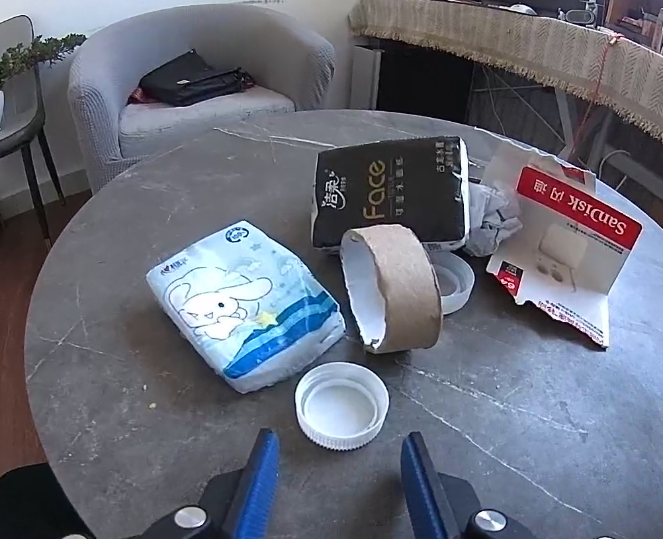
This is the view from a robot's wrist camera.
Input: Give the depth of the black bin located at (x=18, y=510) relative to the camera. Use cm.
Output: 29.0 centimetres
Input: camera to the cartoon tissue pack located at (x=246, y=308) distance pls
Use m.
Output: 0.153 metres
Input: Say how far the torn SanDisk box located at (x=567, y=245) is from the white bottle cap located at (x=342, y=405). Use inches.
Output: 6.4 inches
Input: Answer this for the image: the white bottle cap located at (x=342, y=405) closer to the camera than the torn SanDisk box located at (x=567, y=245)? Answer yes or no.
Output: yes
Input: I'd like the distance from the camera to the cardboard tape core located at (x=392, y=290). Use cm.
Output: 13.4 centimetres
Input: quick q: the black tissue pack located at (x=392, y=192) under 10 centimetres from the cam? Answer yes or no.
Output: no
